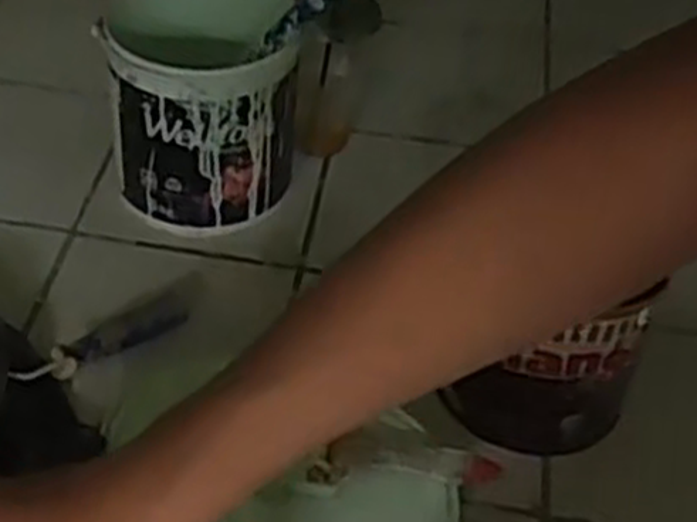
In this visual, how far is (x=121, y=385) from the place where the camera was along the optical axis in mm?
865

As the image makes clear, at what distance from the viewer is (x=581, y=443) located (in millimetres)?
867

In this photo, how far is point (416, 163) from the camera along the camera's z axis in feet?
3.728

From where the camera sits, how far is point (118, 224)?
1.002 meters

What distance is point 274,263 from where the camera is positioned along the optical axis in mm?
998

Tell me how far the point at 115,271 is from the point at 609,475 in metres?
0.461

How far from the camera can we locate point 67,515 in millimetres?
434

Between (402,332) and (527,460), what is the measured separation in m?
0.468

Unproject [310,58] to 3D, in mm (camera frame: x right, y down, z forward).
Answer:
(-36, -189, 1028)

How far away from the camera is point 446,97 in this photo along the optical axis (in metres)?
1.156

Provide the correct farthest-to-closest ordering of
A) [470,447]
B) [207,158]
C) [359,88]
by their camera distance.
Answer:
[359,88]
[207,158]
[470,447]

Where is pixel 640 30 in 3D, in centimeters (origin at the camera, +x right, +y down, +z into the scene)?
(39.0, -31.2, 153.6)

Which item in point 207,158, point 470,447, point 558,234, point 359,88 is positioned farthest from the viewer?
point 359,88

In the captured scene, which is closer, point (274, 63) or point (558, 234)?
point (558, 234)

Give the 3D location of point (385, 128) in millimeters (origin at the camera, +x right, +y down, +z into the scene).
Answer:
(36, -135, 1131)

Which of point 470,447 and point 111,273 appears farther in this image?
point 111,273

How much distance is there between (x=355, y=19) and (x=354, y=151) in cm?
17.2

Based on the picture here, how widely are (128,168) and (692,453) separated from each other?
0.543 metres

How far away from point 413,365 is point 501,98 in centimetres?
78.1

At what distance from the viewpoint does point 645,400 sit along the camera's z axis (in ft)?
3.160

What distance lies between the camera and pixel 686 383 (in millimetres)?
958

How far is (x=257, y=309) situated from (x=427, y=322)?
1.752 feet
